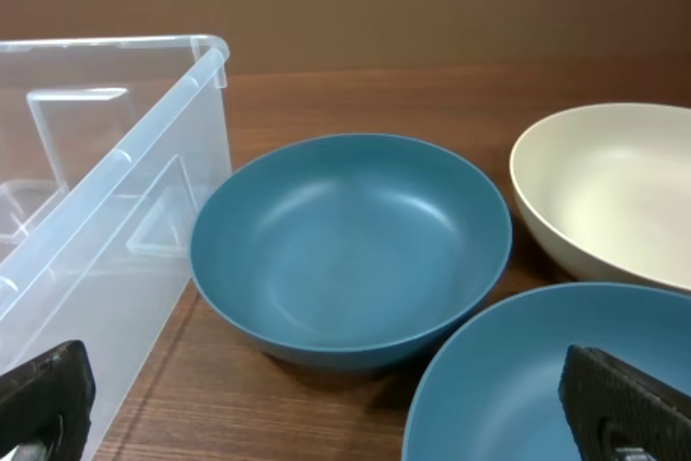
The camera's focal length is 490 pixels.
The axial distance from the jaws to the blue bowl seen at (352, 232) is 25.0 cm.
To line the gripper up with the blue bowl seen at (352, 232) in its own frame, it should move 0.8 cm to the right and 11.4 cm down.
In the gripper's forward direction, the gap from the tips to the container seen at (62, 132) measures 31.6 cm.
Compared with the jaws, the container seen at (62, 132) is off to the left.
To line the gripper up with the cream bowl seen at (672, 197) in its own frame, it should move 25.0 cm to the right and 9.0 cm down.
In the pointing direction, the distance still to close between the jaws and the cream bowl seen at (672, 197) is 26.2 cm.
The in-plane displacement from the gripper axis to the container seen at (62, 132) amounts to 23.3 cm to the left and 5.7 cm down.
